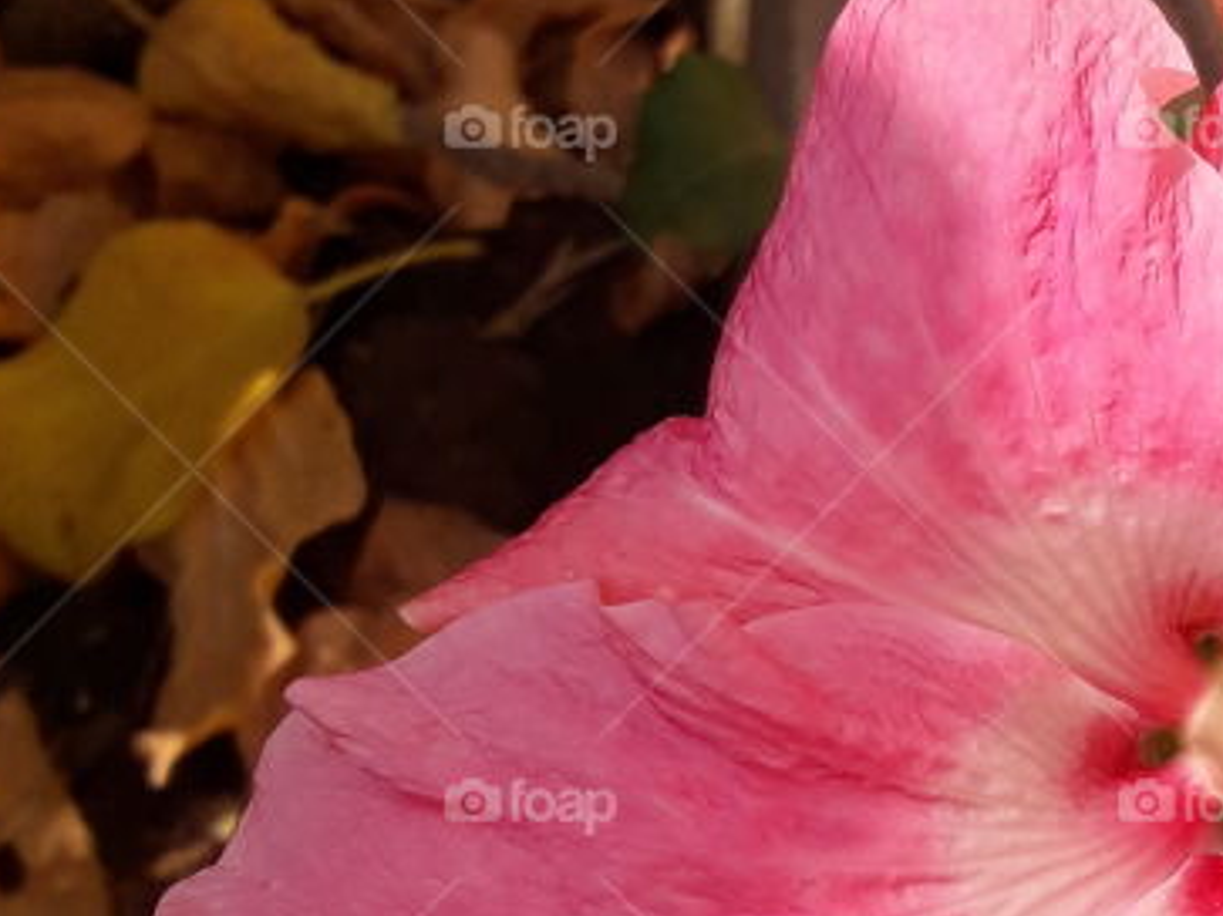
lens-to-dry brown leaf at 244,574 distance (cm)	44.5
